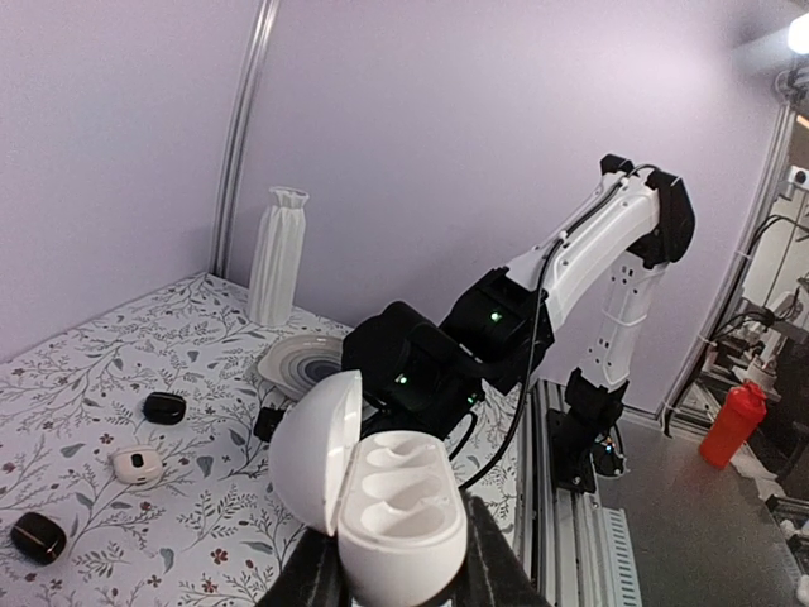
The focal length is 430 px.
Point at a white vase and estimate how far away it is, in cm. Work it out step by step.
Pixel: (279, 245)
Endpoints: (254, 252), (299, 260)
Size in pixels = sqrt((299 - 254)^2 + (260 - 252)^2) = 46 px
Actual size: about 7.8 cm
Depth = focal length * actual size / size in pixels = 430 * 7.8 / 46 = 72.9 cm
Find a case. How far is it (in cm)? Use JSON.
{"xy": [381, 492], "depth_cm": 7.8}
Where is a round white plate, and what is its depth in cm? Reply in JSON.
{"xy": [298, 361], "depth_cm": 65.5}
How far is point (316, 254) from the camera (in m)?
0.857
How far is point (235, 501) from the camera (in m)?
0.391
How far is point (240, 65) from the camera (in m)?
0.746
